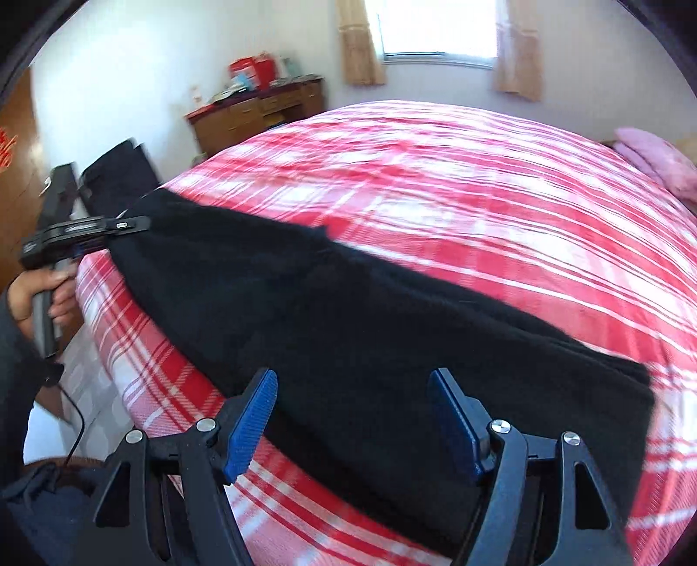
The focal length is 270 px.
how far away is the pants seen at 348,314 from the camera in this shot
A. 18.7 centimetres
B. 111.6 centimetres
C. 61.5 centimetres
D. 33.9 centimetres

A

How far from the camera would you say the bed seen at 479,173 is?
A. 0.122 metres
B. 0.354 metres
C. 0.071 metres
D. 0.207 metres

B

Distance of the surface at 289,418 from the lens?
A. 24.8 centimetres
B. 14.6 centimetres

B

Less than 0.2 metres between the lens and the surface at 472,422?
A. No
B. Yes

B

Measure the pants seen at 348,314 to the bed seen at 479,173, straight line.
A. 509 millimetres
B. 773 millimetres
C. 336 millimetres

C

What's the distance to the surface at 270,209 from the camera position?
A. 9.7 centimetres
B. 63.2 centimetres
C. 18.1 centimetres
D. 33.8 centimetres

D

